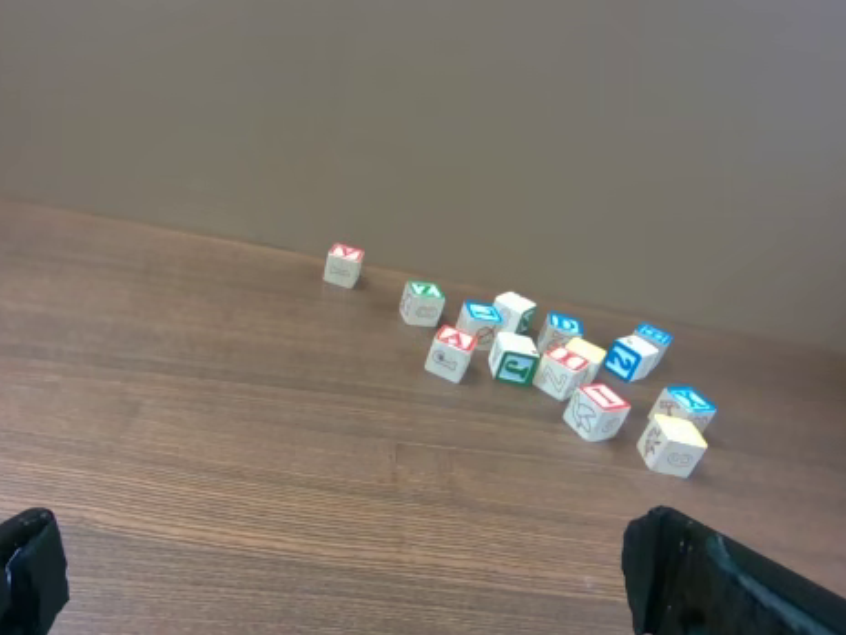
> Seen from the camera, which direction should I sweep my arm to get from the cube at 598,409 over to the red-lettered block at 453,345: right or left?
left
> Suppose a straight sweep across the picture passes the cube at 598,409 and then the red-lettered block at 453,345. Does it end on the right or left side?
left
